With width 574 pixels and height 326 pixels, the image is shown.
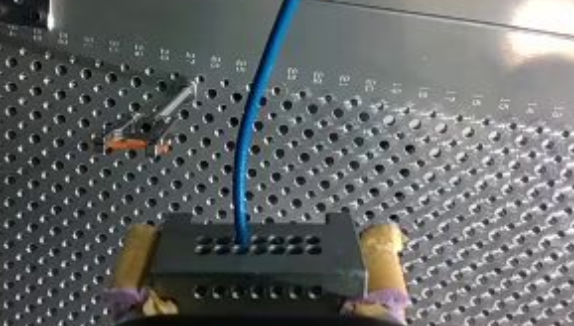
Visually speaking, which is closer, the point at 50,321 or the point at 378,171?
the point at 378,171

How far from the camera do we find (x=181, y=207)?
1.621 feet

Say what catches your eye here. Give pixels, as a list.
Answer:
- blue cable [257, 94]
- black perforated connector [257, 251]

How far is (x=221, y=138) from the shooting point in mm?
474

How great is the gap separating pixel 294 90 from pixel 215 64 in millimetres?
64

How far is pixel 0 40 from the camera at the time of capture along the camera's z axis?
17.93 inches

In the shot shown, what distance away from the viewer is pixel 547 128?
0.46m

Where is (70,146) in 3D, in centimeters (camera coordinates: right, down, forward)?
(-17.7, -1.4, 48.0)

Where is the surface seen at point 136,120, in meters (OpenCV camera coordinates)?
(-0.089, -0.025, 0.350)

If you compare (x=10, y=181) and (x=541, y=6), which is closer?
(x=541, y=6)

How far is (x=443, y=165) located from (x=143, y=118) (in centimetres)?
24.5

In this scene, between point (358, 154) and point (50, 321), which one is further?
point (50, 321)

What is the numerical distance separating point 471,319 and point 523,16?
250 millimetres

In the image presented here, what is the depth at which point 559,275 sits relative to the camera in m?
0.50

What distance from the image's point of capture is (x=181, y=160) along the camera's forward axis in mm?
486

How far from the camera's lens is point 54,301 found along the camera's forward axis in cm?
52.5

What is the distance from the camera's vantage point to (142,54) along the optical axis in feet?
1.50

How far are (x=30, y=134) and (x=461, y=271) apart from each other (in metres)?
0.37
